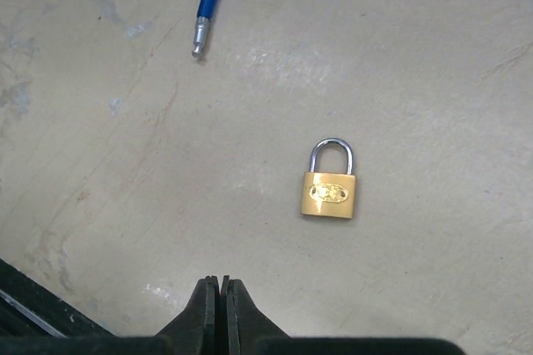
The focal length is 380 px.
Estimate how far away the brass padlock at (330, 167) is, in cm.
29.1
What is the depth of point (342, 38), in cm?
28.6
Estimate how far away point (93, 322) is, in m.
0.332
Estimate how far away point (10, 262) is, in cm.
36.3
